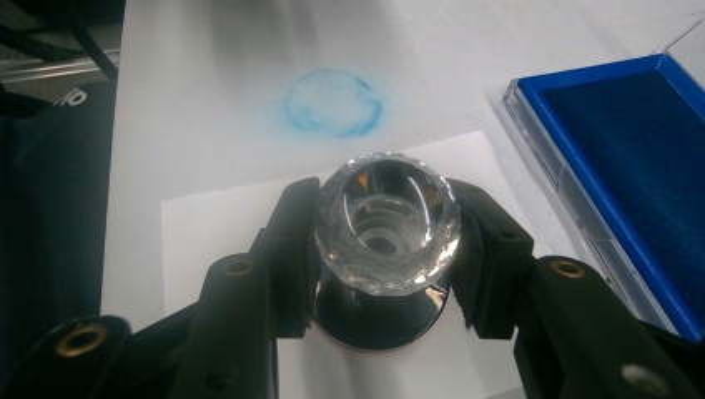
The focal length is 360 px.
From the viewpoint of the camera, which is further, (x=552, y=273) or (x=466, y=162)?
(x=466, y=162)

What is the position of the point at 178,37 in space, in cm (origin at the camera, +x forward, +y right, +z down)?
(20.2, -9.8, -9.1)

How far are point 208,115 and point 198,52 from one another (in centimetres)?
4.7

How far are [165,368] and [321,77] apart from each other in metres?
0.160

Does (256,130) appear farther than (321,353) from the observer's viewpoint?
Yes

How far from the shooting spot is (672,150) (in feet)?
0.514

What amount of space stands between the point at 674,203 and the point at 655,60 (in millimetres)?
85

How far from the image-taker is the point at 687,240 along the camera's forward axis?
136 mm

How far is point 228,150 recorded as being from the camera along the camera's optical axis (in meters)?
0.166

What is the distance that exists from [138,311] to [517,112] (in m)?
0.185

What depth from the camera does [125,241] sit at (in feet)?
0.473

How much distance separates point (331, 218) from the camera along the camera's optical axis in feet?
0.298

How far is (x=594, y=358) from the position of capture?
0.050 metres

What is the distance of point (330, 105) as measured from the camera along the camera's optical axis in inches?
7.14

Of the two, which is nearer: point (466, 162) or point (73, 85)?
point (466, 162)

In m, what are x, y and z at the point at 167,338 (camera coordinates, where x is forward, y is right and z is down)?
(0.065, -0.034, 0.025)

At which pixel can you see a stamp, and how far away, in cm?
(386,216), 9.6 cm

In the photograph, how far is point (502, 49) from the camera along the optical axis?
20.6 centimetres
